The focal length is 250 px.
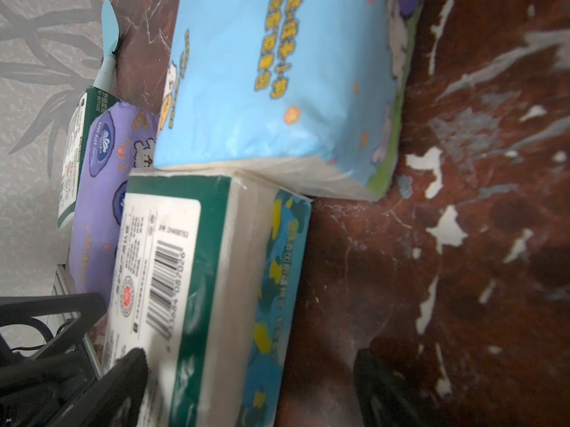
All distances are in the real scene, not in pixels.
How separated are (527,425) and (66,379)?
16.5cm

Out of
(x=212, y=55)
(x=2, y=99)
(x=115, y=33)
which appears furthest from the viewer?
(x=2, y=99)

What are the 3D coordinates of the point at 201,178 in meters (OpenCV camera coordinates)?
(-0.031, -0.012, 0.087)

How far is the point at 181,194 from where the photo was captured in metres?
0.092

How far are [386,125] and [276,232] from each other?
0.050 metres

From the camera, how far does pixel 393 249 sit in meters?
0.102

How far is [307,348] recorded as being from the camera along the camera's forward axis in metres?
0.117

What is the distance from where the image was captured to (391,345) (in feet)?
0.321

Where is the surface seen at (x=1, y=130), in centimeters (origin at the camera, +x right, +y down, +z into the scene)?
(-54.4, -14.9, 40.4)

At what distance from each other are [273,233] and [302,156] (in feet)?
0.128

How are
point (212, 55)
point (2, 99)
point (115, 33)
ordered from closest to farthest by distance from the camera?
1. point (212, 55)
2. point (115, 33)
3. point (2, 99)

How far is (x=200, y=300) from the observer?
8.2 centimetres

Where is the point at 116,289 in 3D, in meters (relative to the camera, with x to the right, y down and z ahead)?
(-0.086, 0.036, 0.115)

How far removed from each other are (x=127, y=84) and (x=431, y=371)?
421 mm

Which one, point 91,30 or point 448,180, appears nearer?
point 448,180

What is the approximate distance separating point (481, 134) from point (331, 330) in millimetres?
85

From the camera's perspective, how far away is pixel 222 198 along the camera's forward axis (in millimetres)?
83

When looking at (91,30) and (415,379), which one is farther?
(91,30)

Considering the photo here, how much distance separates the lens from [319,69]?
0.063m

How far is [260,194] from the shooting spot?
9.1cm

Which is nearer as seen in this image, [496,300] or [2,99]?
[496,300]

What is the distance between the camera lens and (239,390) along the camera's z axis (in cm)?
9.1

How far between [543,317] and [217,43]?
12.2cm
